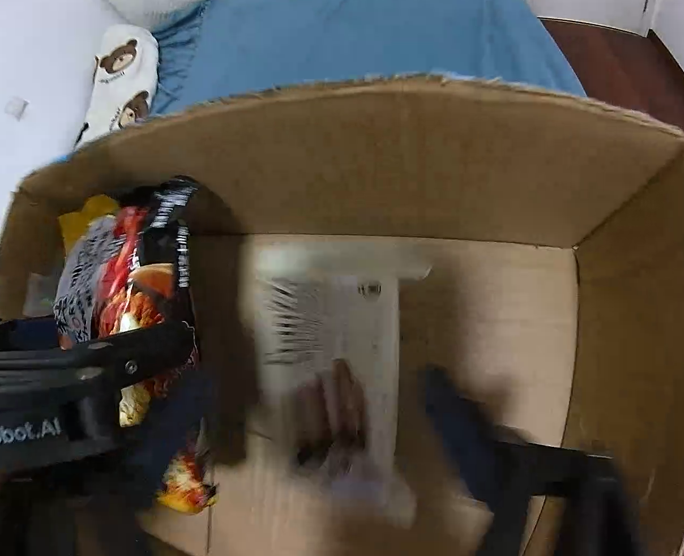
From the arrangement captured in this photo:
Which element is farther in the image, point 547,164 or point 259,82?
point 259,82

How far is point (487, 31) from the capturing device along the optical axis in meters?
0.546

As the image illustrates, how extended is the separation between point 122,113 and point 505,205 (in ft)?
3.946

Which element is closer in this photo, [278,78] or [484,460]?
[484,460]

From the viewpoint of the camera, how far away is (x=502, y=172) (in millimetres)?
109

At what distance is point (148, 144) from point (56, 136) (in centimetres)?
125.4

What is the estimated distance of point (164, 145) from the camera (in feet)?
0.368

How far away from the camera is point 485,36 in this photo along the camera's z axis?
546 millimetres

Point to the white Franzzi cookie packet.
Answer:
(342, 345)

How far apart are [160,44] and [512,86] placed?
150.6cm

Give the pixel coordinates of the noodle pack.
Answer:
(121, 291)

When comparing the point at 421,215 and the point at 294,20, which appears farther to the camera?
the point at 294,20

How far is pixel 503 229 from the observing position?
0.149 meters

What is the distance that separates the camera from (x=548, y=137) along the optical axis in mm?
86

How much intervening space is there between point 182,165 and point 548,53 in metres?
0.802

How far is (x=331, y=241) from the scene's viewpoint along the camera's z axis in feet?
0.570

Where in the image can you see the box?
[422, 158]

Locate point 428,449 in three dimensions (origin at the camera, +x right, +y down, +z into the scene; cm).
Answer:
(4.5, 8.6, 14.7)

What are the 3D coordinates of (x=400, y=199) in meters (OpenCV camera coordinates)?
(0.026, -0.034, 0.137)

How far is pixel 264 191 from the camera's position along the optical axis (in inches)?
5.58
